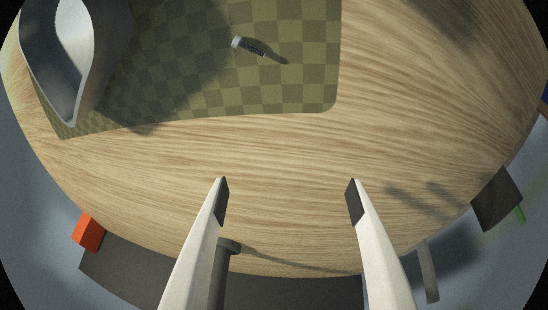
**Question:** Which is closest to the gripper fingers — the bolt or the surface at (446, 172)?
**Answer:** bolt

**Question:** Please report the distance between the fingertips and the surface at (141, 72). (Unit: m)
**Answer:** 0.180

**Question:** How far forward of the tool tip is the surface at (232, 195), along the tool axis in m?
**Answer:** 0.082

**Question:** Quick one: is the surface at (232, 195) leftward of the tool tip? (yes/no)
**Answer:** yes

